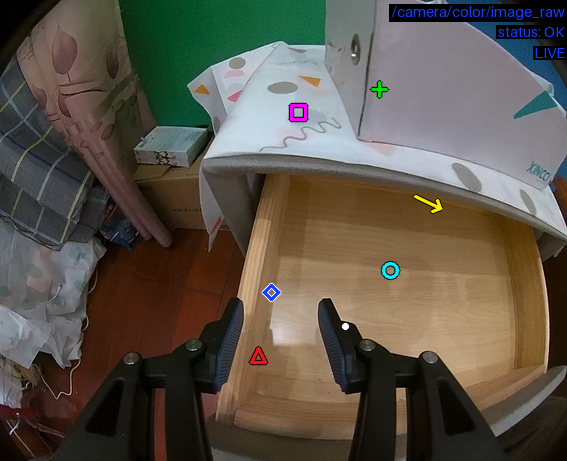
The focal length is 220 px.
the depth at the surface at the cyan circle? 23.7 centimetres
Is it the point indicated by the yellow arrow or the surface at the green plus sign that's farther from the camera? the point indicated by the yellow arrow
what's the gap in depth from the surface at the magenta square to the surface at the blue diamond 6.8 centimetres
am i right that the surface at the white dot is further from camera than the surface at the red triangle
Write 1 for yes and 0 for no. 0
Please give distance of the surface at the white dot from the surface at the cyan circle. 18.2 centimetres
